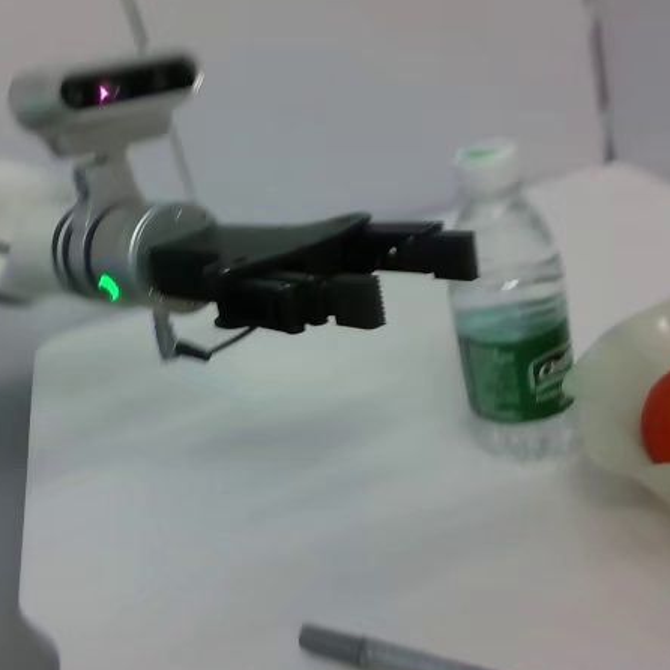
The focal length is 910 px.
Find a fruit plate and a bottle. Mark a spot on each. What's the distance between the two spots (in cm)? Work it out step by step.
Fruit plate: at (612, 380), depth: about 49.3 cm
Bottle: at (511, 328), depth: about 47.7 cm
Gap across the image: about 6.5 cm
Depth gap = 49.3 - 47.7 = 1.6 cm
Total distance = sqrt(gap across the image^2 + depth gap^2) = sqrt(6.5^2 + 1.6^2) = 6.7 cm
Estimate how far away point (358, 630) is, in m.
0.440
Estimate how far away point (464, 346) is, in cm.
50.4
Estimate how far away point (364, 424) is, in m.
0.596
